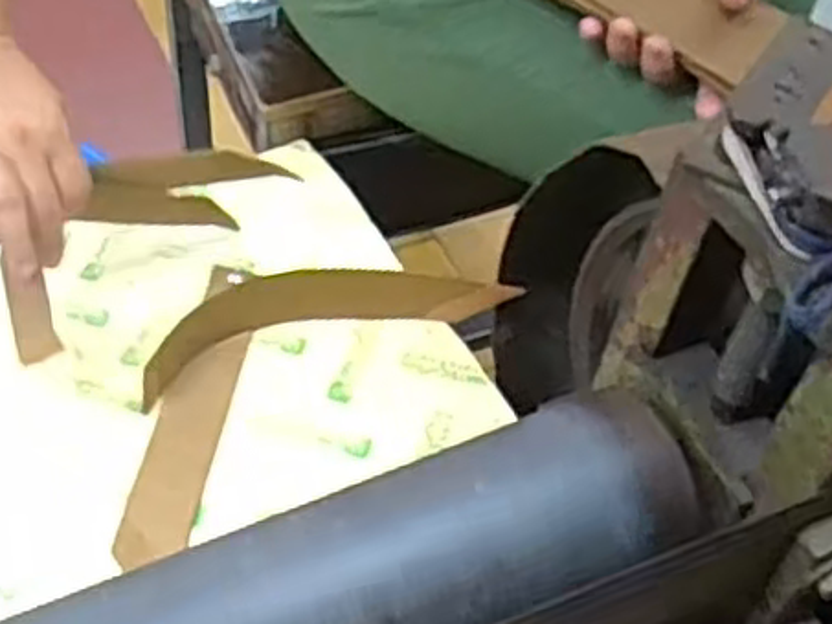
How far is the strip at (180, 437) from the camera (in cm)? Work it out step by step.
Edge pixels: (233, 269), (136, 568)
Physical size ≈ 18.1 cm
Size in pixels = √((233 − 136)² + (568 − 269)²) = 314 px
Focal length ≈ 1160 px
Distance = focal length × physical size ÷ size in pixels = 1160 × 18.1 ÷ 314 = 66.9 cm
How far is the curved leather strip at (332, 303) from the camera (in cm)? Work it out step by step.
Edge pixels: (142, 394), (522, 289)
Physical size ≈ 23.5 cm
Size in pixels = √((522 − 142)² + (394 − 289)²) = 394 px
Distance = focal length × physical size ÷ size in pixels = 1160 × 23.5 ÷ 394 = 69.2 cm
